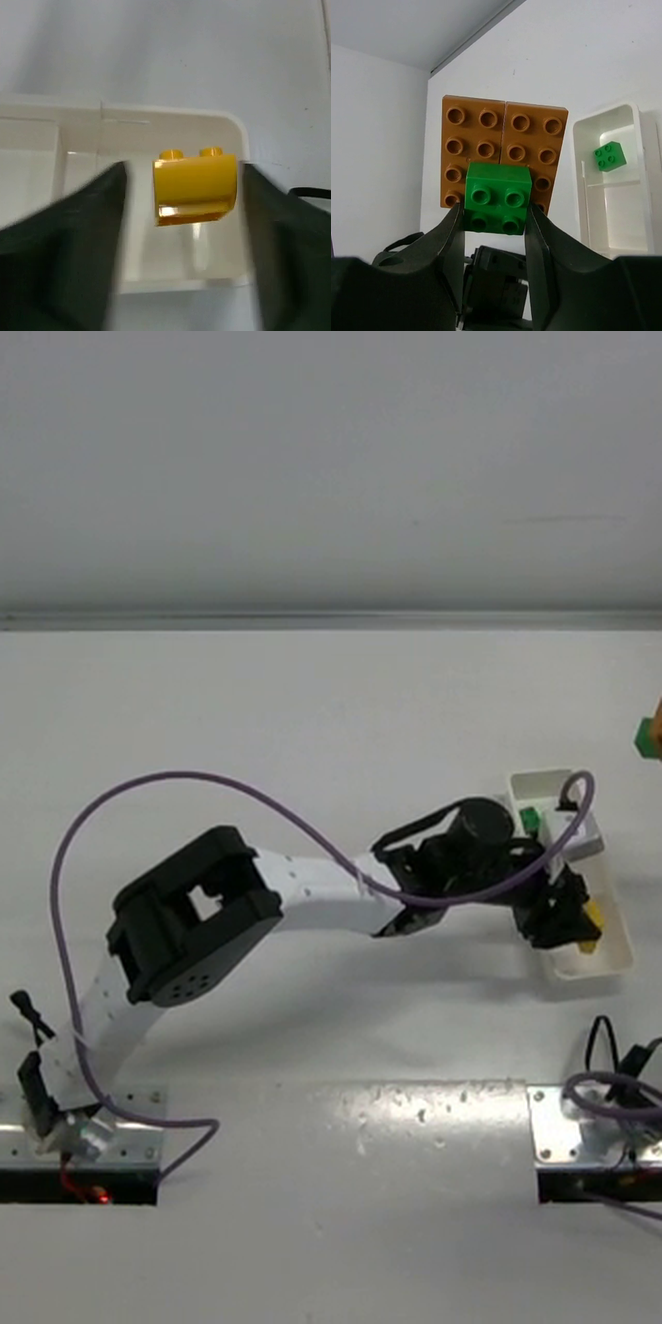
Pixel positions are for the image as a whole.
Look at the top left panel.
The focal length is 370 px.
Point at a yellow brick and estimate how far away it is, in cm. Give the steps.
Position in the image: (196, 188)
Opposite edges: (153, 189), (236, 182)
Span in the image = √((236 − 153)² + (189 − 182)²) = 83 px
Physical span ≈ 2.9 cm
Depth = focal length × physical span / span in the image = 370 × 2.9 / 83 = 12.9 cm
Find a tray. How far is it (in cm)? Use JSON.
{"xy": [8, 110], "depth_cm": 19.2}
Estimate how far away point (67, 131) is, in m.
0.213
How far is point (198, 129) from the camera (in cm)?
22.4
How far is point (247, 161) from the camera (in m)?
0.211
